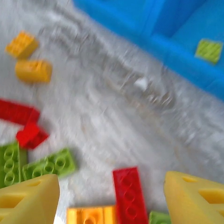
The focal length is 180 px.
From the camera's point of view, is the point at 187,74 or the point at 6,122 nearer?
the point at 187,74

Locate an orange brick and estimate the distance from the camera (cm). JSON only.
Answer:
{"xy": [91, 216], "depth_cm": 20.7}

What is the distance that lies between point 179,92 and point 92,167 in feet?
0.545

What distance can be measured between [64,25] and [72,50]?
0.065 m

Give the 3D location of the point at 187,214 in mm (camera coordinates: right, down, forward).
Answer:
(29, 39, 69)

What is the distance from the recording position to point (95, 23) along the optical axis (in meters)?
0.336

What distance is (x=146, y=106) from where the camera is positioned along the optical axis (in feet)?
0.880

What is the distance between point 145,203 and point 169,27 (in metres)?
0.250

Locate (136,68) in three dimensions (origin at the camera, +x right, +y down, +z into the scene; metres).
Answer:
(0.040, -0.070, 0.293)

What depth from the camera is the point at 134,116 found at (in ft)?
0.869

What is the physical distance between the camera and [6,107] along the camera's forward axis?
0.879 ft

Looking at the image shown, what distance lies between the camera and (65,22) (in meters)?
0.344

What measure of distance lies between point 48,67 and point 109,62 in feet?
0.330

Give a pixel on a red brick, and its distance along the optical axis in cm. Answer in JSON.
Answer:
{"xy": [129, 194], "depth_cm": 21.0}

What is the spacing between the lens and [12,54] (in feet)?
1.006

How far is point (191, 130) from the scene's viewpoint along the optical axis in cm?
24.9

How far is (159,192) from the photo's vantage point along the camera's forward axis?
0.226 m

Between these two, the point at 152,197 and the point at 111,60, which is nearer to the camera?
the point at 152,197

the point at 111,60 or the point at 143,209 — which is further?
the point at 111,60
